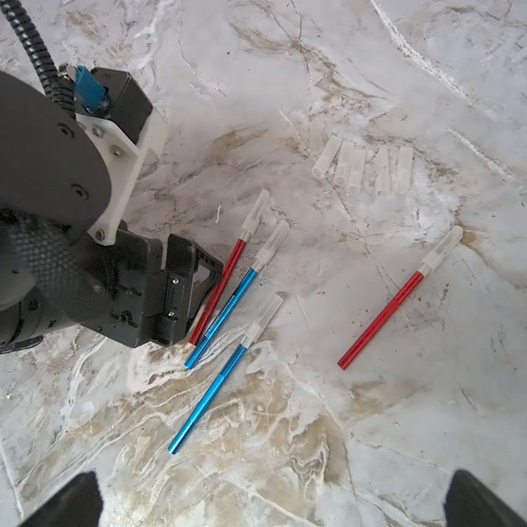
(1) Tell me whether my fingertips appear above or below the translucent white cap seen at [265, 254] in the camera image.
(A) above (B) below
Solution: (B) below
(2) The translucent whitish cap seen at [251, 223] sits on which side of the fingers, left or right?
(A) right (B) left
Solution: (B) left
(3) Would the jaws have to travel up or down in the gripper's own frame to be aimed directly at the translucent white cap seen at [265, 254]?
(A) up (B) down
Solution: (B) down
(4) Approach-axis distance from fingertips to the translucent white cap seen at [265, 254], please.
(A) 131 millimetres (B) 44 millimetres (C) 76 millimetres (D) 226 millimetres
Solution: (D) 226 millimetres
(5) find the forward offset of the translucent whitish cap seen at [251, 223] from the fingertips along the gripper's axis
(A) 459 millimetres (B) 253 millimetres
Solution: (B) 253 millimetres
